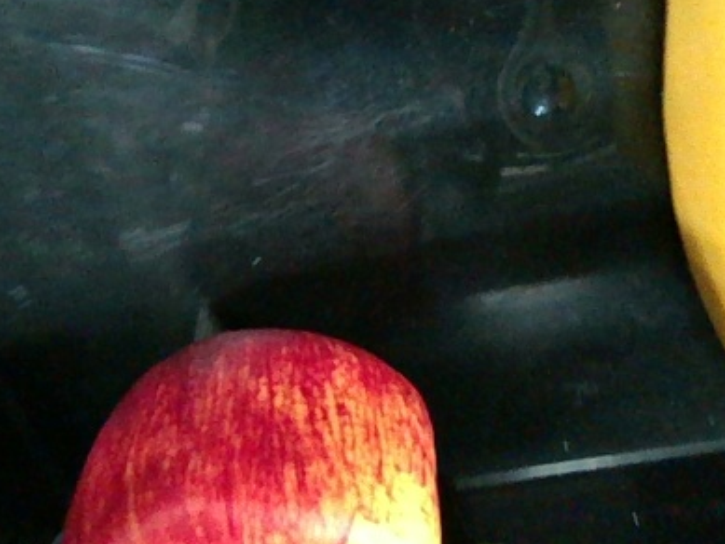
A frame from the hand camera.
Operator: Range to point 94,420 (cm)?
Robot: roughly 19.2 centimetres
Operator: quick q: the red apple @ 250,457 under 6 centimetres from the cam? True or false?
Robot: false
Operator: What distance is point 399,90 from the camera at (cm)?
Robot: roughly 14.3 centimetres
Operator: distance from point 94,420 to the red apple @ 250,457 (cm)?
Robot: roughly 9.2 centimetres
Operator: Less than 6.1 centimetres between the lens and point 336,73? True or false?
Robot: false
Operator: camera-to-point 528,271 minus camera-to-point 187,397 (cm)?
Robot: roughly 4.0 centimetres
